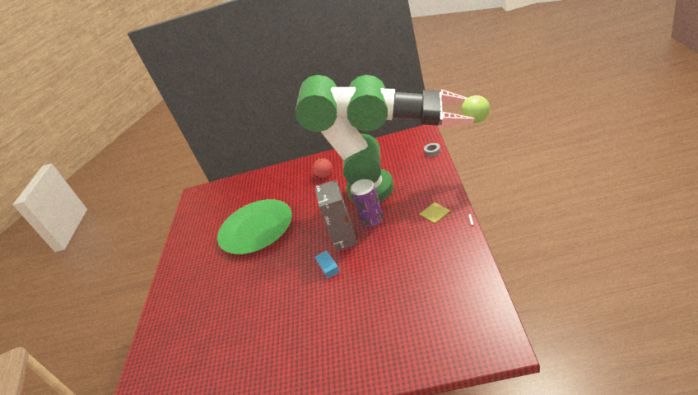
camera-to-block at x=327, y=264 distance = 127 cm.
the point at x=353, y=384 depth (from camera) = 101 cm.
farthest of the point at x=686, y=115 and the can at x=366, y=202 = The point at x=686, y=115.
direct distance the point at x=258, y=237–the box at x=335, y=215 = 31 cm.
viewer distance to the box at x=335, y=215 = 126 cm.
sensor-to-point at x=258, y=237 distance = 146 cm.
